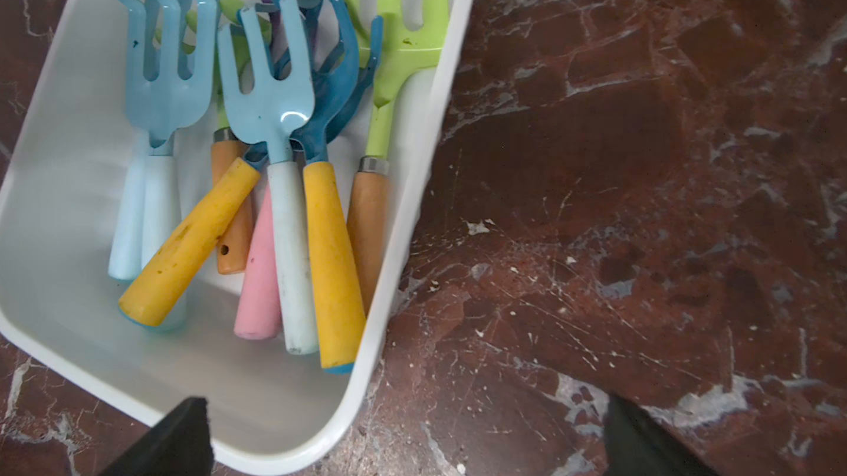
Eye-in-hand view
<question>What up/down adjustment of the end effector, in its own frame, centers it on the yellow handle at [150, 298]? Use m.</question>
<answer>Down: 0.06 meters</answer>
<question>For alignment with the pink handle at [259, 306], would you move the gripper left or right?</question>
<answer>Left</answer>
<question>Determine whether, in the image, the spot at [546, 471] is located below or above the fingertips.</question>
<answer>Below</answer>
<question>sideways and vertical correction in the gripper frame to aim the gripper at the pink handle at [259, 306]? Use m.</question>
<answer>Left: 0.08 meters, down: 0.07 meters</answer>
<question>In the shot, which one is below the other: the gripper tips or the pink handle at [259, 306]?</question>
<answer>The gripper tips</answer>
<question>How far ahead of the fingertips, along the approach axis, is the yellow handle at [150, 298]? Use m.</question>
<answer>Roughly 0.11 meters</answer>
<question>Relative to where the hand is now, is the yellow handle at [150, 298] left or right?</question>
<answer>Left</answer>
